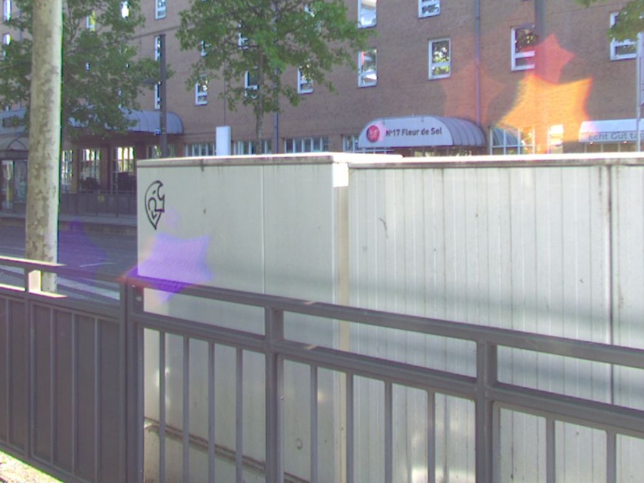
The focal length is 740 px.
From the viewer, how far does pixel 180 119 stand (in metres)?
43.3

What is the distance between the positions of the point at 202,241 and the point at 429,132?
13452 mm

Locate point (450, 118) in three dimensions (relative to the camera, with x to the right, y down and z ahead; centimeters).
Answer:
(550, -519, 3200)

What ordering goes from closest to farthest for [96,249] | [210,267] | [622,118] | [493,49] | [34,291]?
[34,291], [210,267], [96,249], [622,118], [493,49]

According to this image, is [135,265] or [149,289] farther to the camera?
[135,265]

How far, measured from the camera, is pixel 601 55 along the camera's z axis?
2787cm

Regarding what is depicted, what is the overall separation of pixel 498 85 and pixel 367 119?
6.64 m

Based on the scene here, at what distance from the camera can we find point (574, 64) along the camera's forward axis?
2851 cm

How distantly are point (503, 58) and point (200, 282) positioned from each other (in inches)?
873

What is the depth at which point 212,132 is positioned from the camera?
4161 cm

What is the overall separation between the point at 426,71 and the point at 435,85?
87 centimetres

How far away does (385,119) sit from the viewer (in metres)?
34.1

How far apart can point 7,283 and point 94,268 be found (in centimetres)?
380

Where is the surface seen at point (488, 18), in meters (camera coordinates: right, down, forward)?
(6.88, -9.02, 30.54)

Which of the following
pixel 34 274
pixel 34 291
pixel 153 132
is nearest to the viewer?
pixel 34 291

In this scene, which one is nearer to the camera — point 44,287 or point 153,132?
point 44,287

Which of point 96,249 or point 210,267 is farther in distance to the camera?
point 96,249

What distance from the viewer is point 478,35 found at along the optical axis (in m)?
30.8

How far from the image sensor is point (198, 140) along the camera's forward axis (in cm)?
4234

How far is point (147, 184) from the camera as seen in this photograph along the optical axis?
9.88 feet

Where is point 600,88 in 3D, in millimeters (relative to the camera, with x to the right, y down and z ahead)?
(10337, -5578, 27965)

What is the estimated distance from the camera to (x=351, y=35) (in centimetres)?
1976

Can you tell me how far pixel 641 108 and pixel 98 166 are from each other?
36262 mm
